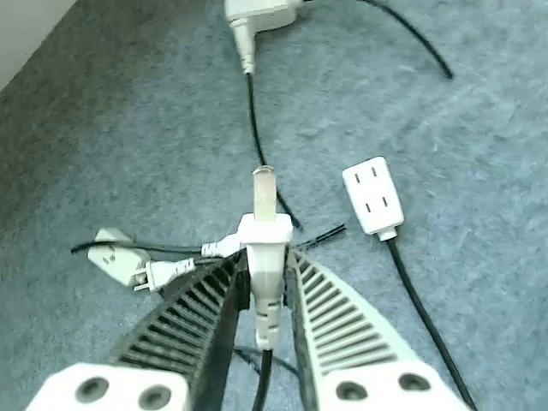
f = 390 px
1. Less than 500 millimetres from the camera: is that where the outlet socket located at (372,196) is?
Yes.
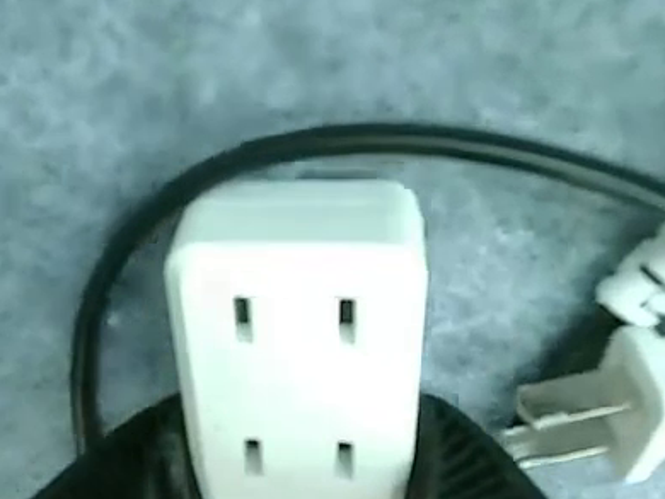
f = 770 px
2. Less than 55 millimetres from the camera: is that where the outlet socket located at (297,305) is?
No.
